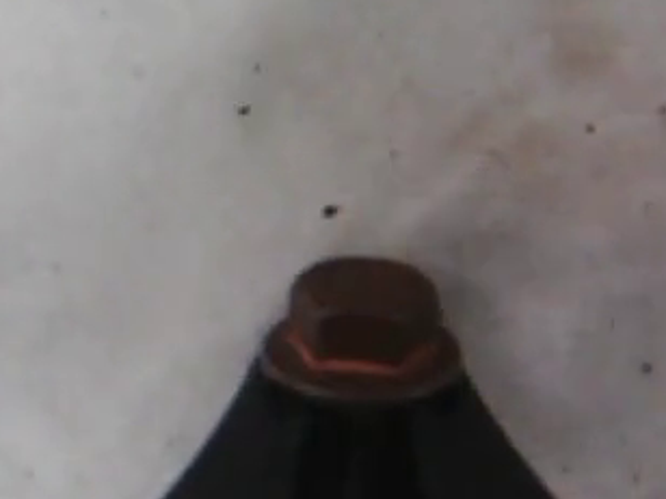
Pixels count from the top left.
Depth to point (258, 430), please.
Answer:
Approx. 97 mm.
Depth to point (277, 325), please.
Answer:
Approx. 120 mm.
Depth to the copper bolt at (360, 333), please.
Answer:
Approx. 114 mm.
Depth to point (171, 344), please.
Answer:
Approx. 130 mm.
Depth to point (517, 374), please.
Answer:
Approx. 128 mm.
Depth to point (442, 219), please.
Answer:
Approx. 123 mm.
